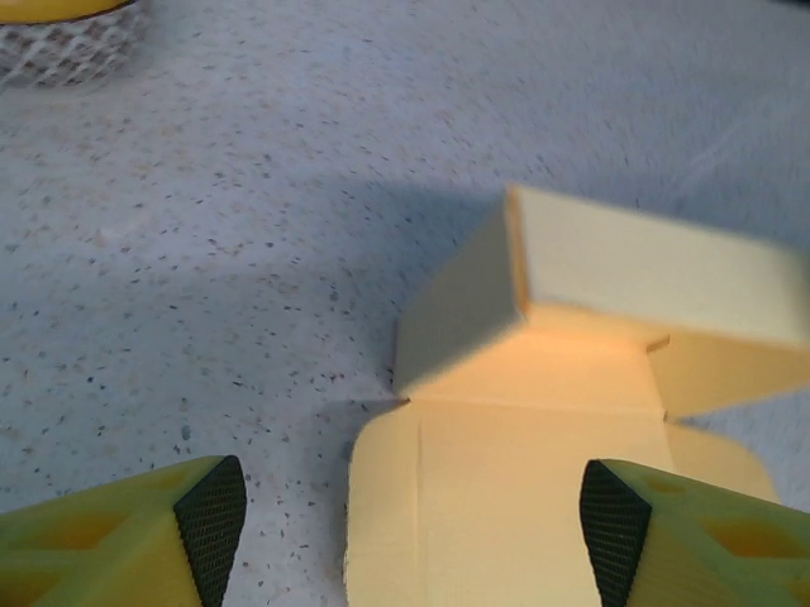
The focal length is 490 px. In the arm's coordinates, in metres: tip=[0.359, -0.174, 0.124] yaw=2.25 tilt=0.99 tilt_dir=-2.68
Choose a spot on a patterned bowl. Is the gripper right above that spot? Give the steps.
Patterned bowl: at (77, 51)
Going straight down, the gripper lands at: (320, 521)
Error right in the image ~ -0.118 m
Error up in the image ~ 0.164 m
Image right, in the arm's axes = (cos(yaw), sin(yaw)) = (cos(2.25), sin(2.25)) = (-0.628, 0.778)
Image up, in the arm's axes = (-sin(yaw), cos(yaw)) = (-0.778, -0.628)
Move = error right * image right + error up * image up = -0.118 * (-0.628, 0.778) + 0.164 * (-0.778, -0.628) = (-0.053, -0.195) m
New position = tip + move = (0.359, -0.174) + (-0.053, -0.195) = (0.306, -0.369) m
Distance to move = sqrt((-0.053)**2 + (-0.195)**2) = 0.202 m
Lined up (within 0.02 m)? 0.202 >= 0.02, so no
